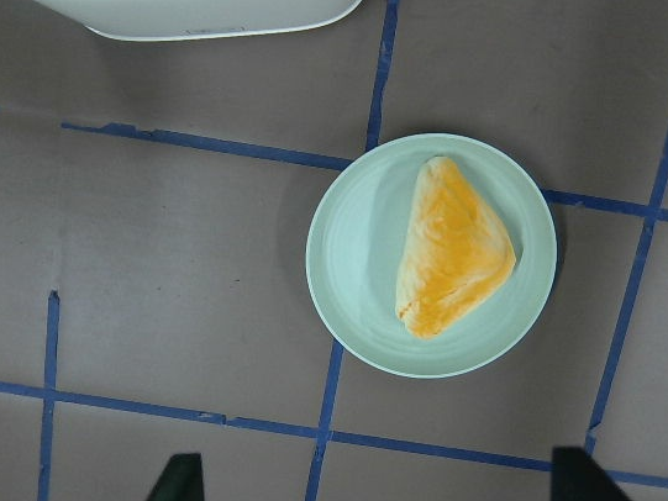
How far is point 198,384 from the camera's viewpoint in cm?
50.6

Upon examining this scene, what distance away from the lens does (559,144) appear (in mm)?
464

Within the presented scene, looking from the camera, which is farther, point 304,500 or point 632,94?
point 304,500

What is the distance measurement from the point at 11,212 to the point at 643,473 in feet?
1.970

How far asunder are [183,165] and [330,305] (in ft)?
0.545

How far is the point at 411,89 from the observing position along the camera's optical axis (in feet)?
1.500

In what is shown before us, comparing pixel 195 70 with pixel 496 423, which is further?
pixel 496 423

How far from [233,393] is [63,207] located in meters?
0.214

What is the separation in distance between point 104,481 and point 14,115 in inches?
13.07

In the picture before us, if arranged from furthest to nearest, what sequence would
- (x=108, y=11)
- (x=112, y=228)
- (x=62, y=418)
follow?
(x=62, y=418) → (x=112, y=228) → (x=108, y=11)

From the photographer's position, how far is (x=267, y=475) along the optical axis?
522 millimetres

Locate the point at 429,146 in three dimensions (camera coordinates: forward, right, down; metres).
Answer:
(0.450, 0.074, -0.082)

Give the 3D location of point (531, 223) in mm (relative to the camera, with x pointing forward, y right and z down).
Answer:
(461, 158, -21)

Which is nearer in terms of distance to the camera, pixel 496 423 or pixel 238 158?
pixel 238 158

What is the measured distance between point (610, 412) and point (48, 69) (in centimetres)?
55.6

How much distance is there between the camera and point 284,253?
1.585 ft

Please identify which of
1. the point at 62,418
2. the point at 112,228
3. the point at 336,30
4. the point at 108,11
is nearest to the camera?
the point at 108,11

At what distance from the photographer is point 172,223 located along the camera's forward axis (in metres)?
0.479

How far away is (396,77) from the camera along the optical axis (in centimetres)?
45.5

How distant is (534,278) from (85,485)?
441mm

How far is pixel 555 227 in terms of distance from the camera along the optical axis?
477 millimetres

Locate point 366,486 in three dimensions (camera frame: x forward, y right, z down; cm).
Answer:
(52.4, 2.9, 21.6)

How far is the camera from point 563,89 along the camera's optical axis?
45.6cm
